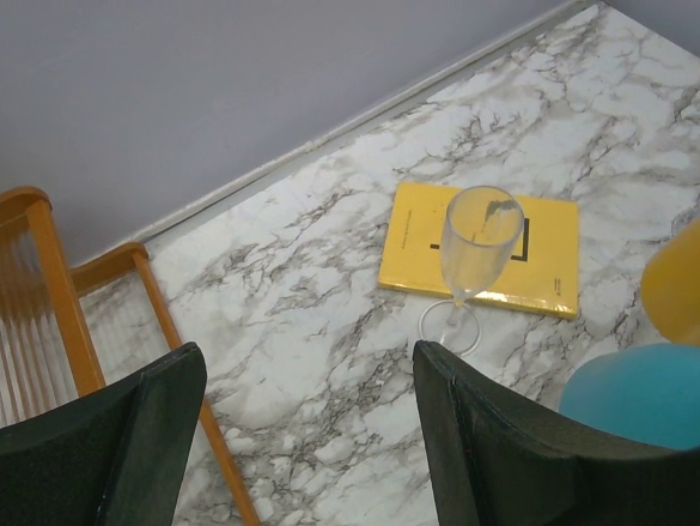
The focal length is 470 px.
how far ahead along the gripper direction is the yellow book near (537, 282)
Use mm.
That'd be 256 mm.

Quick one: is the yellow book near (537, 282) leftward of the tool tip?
no

